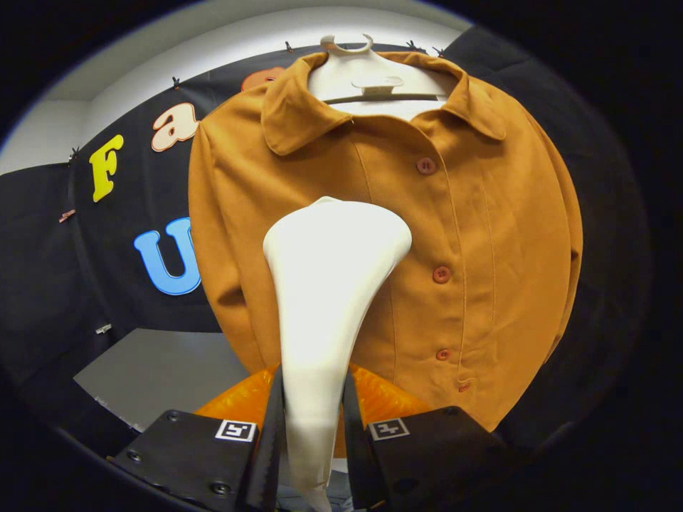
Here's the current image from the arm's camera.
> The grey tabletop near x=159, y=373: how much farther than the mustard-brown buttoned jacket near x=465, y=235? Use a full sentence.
The grey tabletop near x=159, y=373 sits deeper in the scene than the mustard-brown buttoned jacket near x=465, y=235, by 9.1 centimetres.
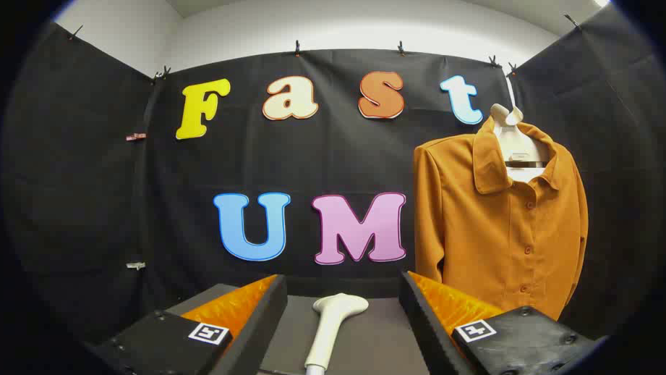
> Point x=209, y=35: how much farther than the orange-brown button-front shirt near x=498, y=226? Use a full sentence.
Point x=209, y=35 sits deeper in the scene than the orange-brown button-front shirt near x=498, y=226, by 68.3 centimetres.
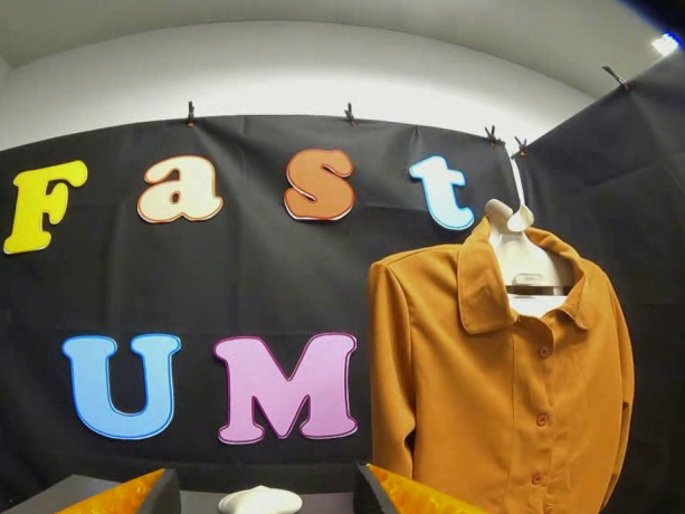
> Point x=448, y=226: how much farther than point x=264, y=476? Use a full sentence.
Point x=448, y=226 sits deeper in the scene than point x=264, y=476, by 36.5 centimetres.
